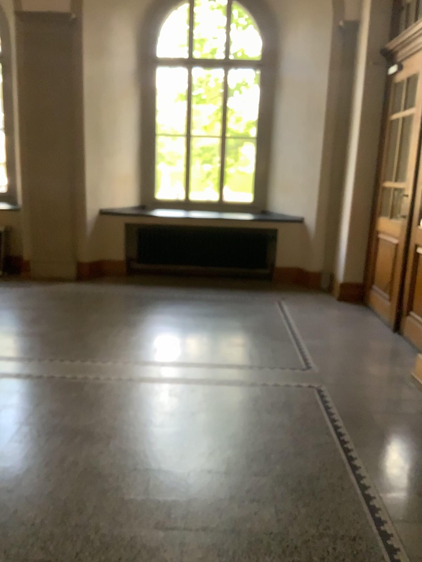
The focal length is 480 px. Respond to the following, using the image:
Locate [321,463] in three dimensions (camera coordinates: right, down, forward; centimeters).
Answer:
(57, 98, 247)

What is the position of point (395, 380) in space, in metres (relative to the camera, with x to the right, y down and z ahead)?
(1.39, 0.79, 3.56)

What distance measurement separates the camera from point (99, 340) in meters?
4.15

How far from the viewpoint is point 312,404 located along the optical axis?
123 inches

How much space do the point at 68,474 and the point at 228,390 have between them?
4.18 ft

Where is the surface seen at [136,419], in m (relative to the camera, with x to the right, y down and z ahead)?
(-0.44, 0.87, 2.86)

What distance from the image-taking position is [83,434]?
2660mm

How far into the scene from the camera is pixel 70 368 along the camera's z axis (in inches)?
140

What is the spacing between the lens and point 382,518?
2.10 metres

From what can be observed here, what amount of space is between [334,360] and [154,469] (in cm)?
201

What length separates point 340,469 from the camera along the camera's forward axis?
242 cm

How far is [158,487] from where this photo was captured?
2.24 meters

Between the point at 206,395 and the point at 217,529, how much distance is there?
1.23 meters

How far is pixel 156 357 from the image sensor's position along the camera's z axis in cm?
381

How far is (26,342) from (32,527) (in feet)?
7.53

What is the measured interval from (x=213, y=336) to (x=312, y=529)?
242cm

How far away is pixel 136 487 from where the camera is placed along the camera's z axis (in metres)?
2.24
